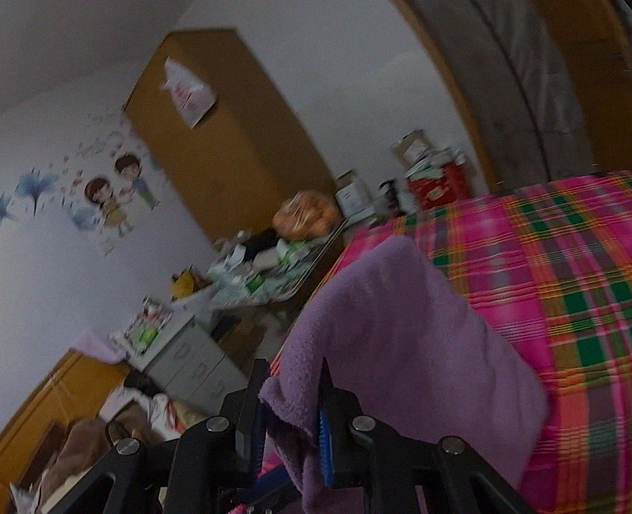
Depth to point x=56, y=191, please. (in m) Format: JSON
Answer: {"answer_m": 1.26}
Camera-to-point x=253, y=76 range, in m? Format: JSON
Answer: {"answer_m": 1.56}
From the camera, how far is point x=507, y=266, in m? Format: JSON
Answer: {"answer_m": 0.37}
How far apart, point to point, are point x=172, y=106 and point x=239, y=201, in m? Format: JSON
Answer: {"answer_m": 0.75}
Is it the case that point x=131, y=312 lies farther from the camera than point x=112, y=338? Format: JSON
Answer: {"answer": true}
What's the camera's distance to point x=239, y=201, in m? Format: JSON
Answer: {"answer_m": 1.69}
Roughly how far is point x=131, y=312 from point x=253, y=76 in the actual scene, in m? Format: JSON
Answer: {"answer_m": 1.65}
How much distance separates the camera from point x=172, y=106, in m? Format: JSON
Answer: {"answer_m": 1.45}
